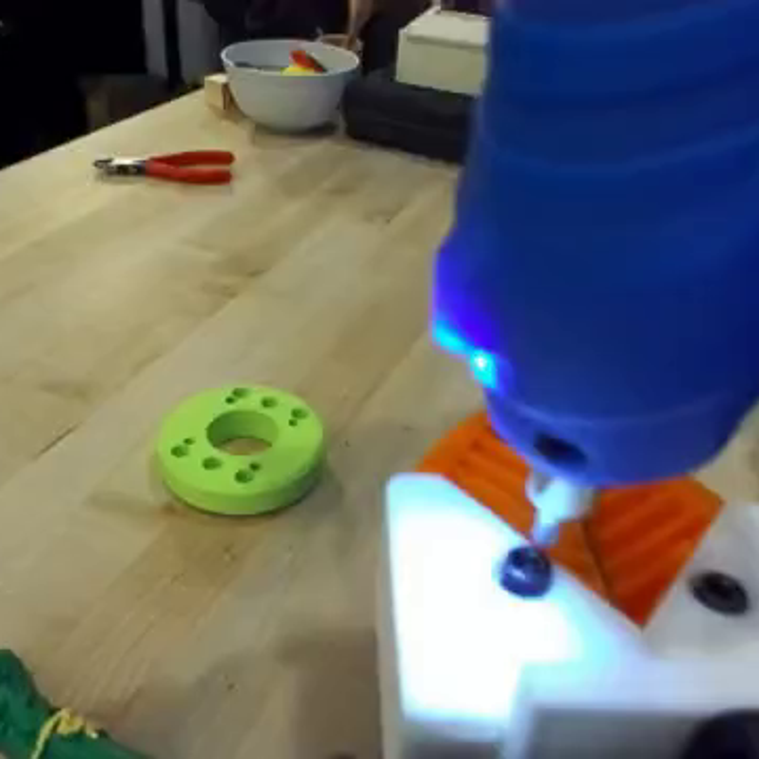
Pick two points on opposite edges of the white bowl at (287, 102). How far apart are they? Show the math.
Physical span: about 12.2 cm
Edge pixels: (230, 85), (344, 85)
Span in pixels = 344 - 230 = 114 px
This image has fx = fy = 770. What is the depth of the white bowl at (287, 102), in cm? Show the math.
Depth = focal length * physical span / span in pixels = 770 * 12.2 / 114 = 82.4 cm
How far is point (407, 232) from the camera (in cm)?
66.5
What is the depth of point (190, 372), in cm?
48.6
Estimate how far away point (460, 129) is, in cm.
78.1
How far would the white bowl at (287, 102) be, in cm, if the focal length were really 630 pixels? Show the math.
Depth = focal length * physical span / span in pixels = 630 * 12.2 / 114 = 67.4 cm
